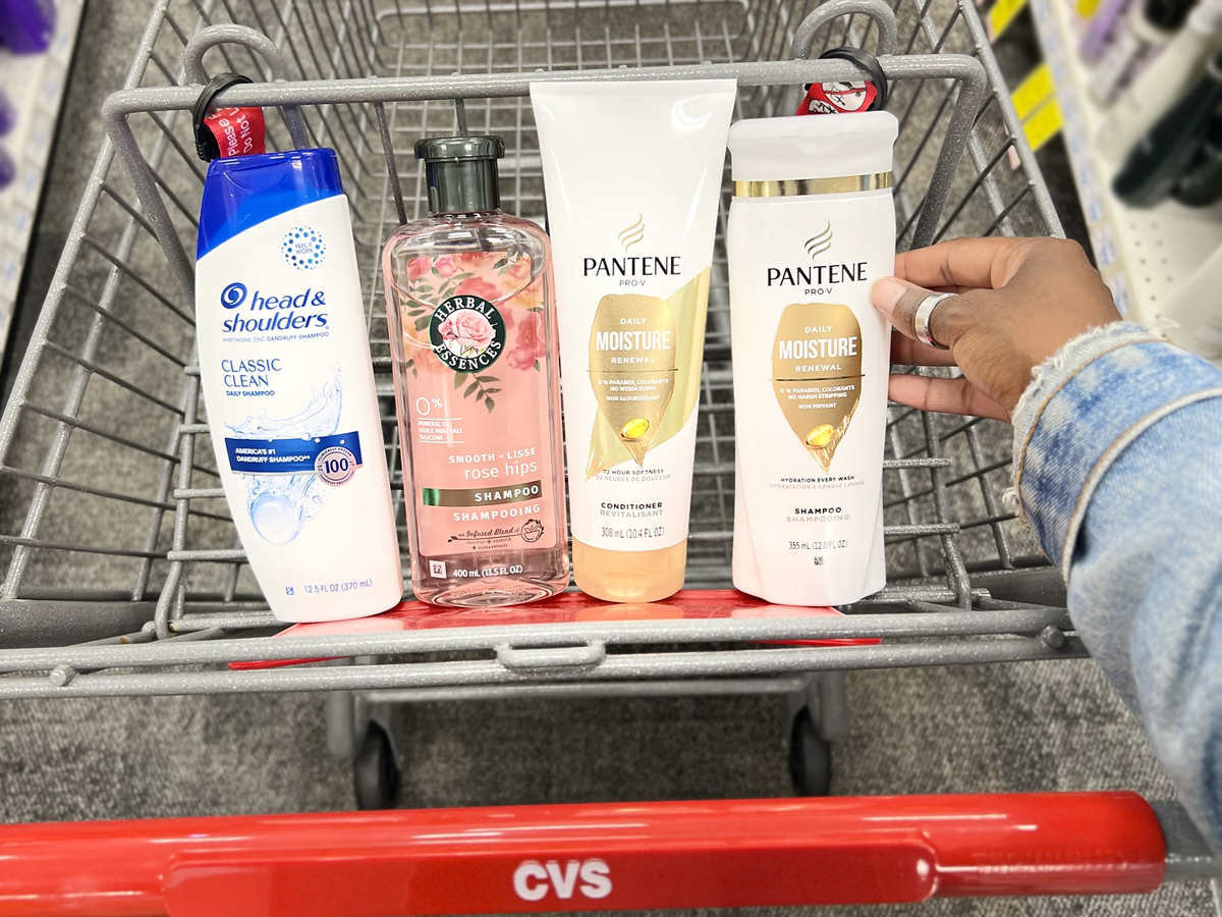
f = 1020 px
(1) What's the z-distance of the black bottle cap located at x=460, y=172 from the camera? (Unit: mm) Number only.
Solution: 416
(2) Find the distance between the blue bottle cap located at x=262, y=191 and the camera. (Unit: mm) Number only.
Solution: 416
(3) What's the depth of the white shampoo bottle located at x=811, y=354 in this frame? (Unit: mm) Number only.
Solution: 421
(4) nearer the camera? the pantene conditioner tube located at x=633, y=311 or point x=1184, y=478
Solution: point x=1184, y=478
